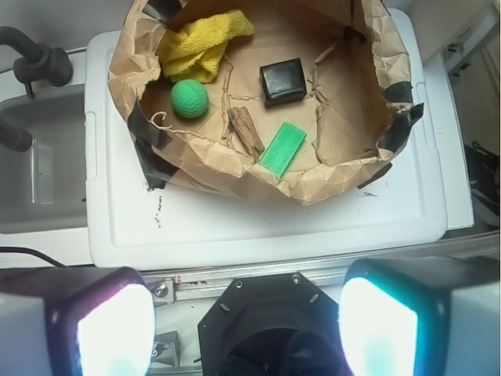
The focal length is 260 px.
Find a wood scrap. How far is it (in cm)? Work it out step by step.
Location: (246, 129)
Opposite edges: (238, 136), (255, 129)
Size in the image = √((255 - 238)² + (136 - 129)²) = 18 px
Actual size ≈ 2.1 cm
Depth = focal length · actual size / size in the image = 260 · 2.1 / 18 = 30.3 cm
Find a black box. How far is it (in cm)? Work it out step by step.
Location: (282, 82)
Opposite edges: (278, 62), (287, 103)
Size in the image = √((287 - 278)² + (103 - 62)²) = 42 px
Actual size ≈ 4.5 cm
Depth = focal length · actual size / size in the image = 260 · 4.5 / 42 = 27.9 cm
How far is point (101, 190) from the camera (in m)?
0.291
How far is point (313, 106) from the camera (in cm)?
29.7
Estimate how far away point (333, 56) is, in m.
0.299
